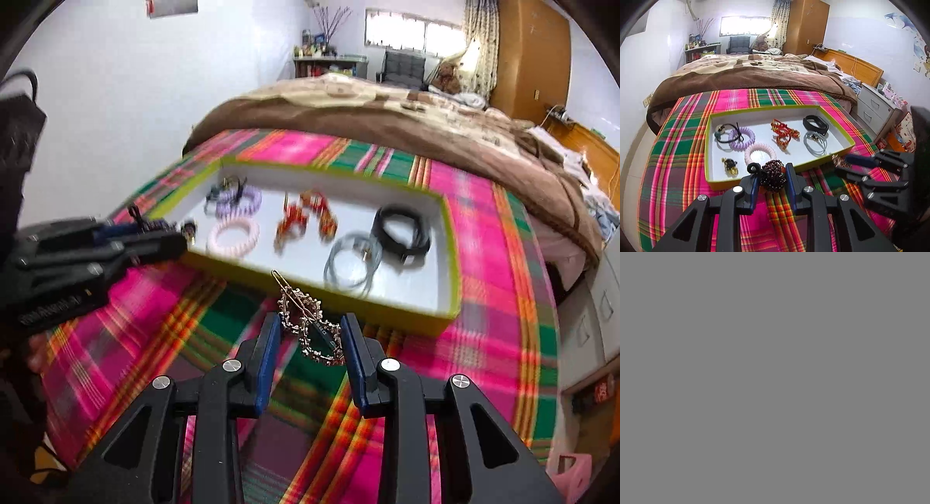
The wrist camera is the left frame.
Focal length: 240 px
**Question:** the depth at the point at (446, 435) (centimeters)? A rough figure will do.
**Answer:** Around 5 cm.

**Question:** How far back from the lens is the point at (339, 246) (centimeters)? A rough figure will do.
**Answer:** Its depth is about 21 cm.

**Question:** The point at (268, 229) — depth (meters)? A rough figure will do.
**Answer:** Roughly 0.23 m from the viewpoint.

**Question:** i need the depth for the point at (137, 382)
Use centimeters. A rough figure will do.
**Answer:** Depth: 13 cm.

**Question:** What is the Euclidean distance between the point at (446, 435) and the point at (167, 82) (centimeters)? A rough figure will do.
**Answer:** approx 176 cm

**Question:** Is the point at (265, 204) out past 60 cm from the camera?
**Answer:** No.

